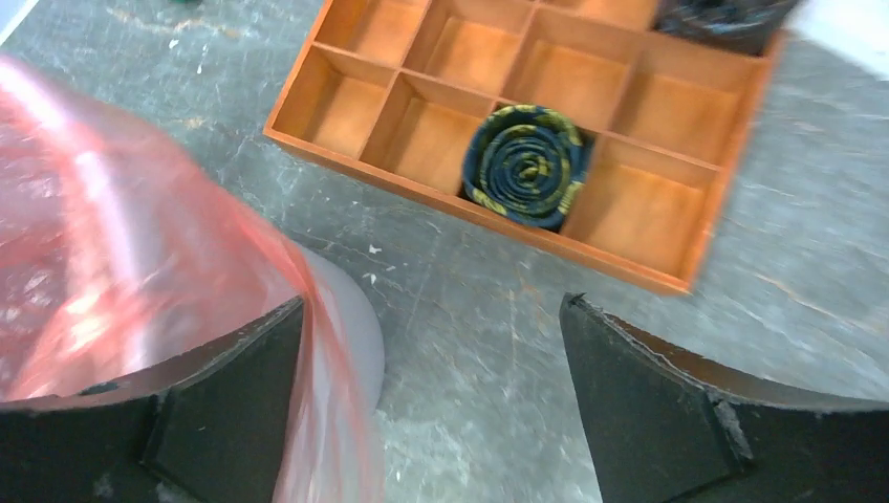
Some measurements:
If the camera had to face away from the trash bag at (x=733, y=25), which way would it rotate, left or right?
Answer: Left.
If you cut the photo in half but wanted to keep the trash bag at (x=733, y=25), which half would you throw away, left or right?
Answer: Left.
